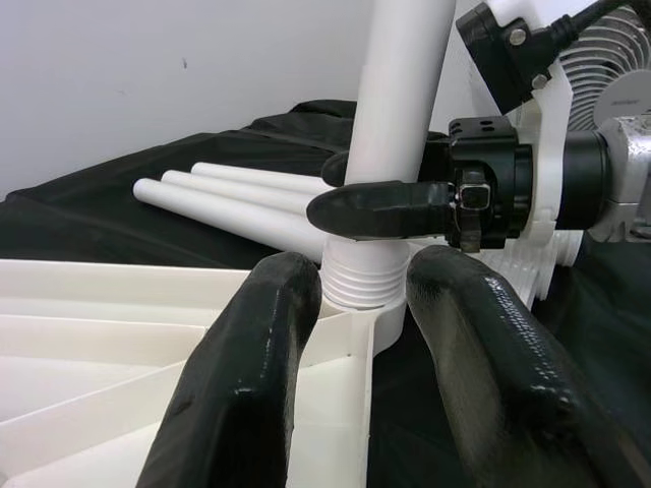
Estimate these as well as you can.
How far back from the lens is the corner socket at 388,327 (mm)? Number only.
221
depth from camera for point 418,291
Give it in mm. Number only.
95
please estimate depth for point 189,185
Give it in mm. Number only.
428
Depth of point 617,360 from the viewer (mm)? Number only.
222
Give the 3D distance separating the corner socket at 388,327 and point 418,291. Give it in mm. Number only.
131
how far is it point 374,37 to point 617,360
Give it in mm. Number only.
209
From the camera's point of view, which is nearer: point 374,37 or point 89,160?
point 374,37
